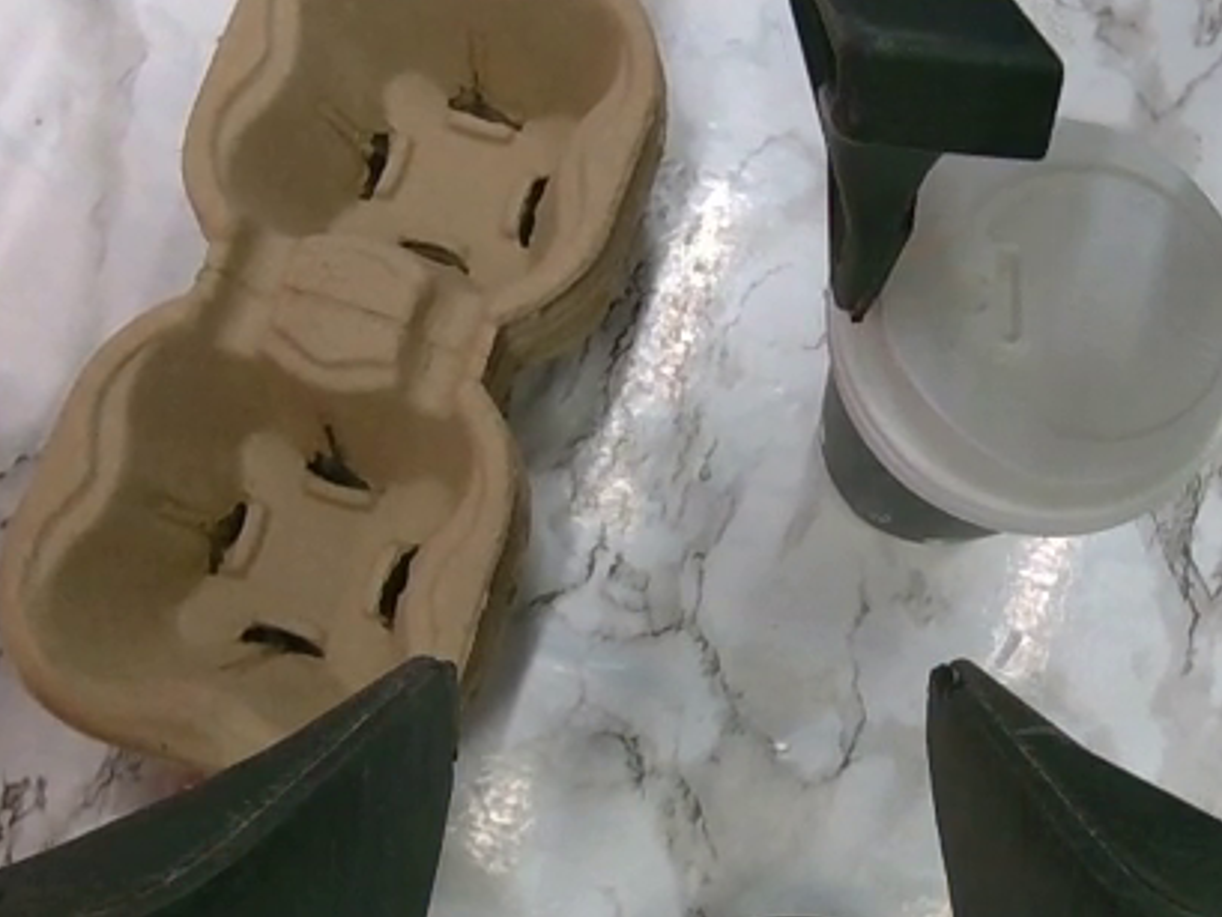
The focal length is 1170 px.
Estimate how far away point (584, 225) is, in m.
0.274
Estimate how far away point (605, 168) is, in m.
0.276
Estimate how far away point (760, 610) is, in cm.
33.6
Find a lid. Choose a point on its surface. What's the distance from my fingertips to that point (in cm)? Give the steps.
Where the fingertips would meet: pixel (689, 691), depth ≈ 14.9 cm
Lid: pixel (1041, 377), depth ≈ 22.7 cm
Forward = object depth - fingertip depth = 22.7 - 14.9 = 7.8 cm
Right of the fingertips ≈ 6.5 cm
Down from the fingertips ≈ -5.1 cm
Straight-line distance = sqrt(forward^2 + right^2 + down^2) = sqrt(7.8^2 + 6.5^2 + (-5.1)^2) = 11.4 cm
